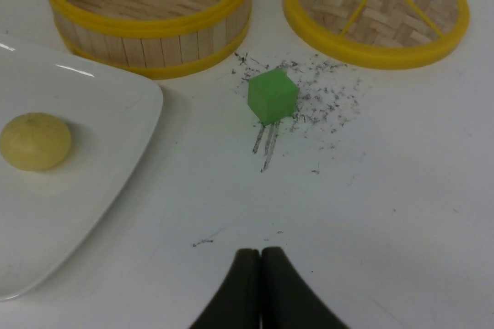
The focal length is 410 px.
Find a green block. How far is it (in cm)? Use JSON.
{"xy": [271, 94], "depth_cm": 37.9}
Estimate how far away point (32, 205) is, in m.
0.334
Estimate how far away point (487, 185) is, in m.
0.375
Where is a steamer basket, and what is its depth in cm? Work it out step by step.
Location: (150, 46)
Endpoints: (62, 39), (243, 39)
Span in the image = 243 - 62 = 181 px
Actual span ≈ 18.9 cm
Distance from the camera = focal length · actual span / span in the image = 410 · 18.9 / 181 = 42.8 cm
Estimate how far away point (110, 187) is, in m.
0.344
